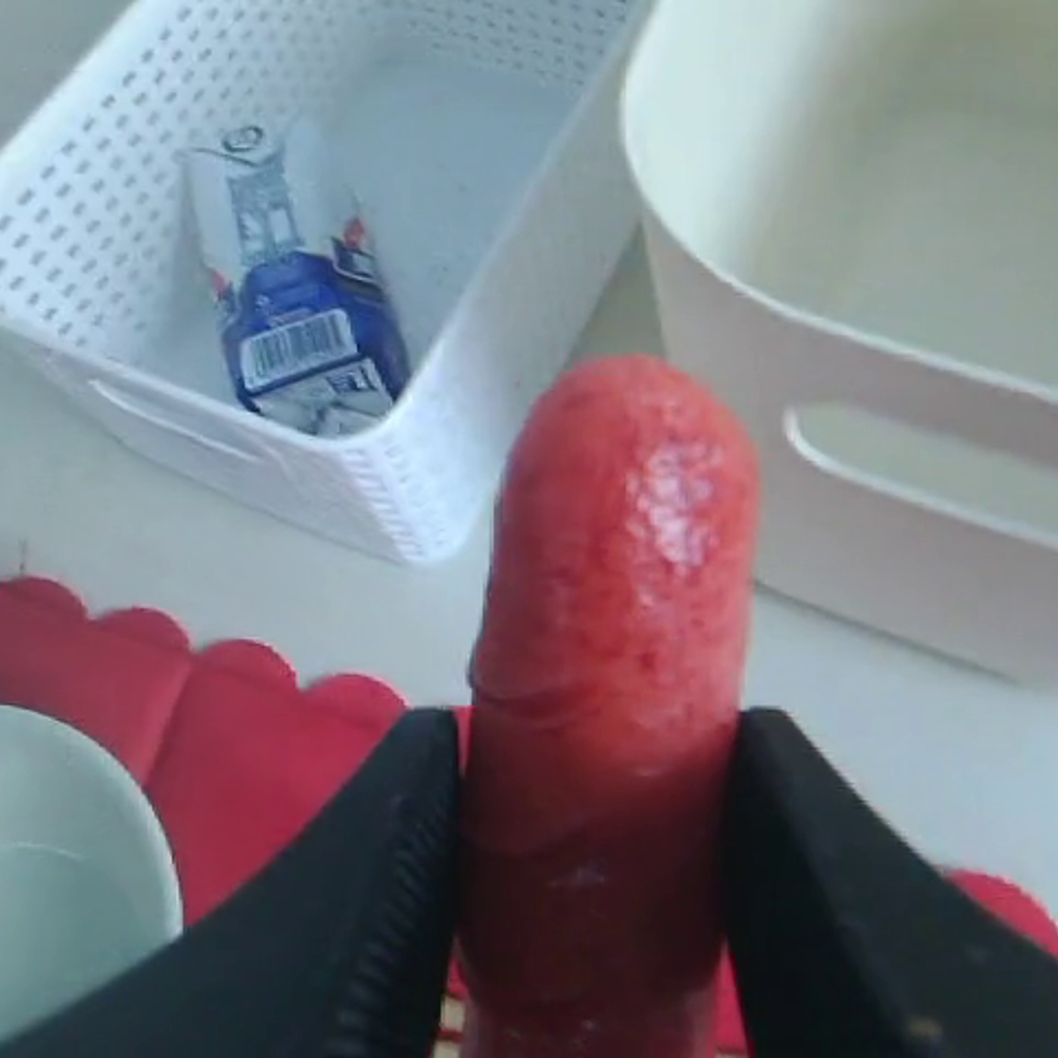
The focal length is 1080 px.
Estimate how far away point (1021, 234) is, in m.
0.363
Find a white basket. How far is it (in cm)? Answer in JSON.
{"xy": [362, 494], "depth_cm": 27.2}
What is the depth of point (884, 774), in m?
0.288
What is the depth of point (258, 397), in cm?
31.2
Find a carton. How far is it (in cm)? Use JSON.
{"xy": [281, 243], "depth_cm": 32.5}
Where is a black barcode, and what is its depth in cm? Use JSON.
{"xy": [303, 347], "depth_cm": 30.9}
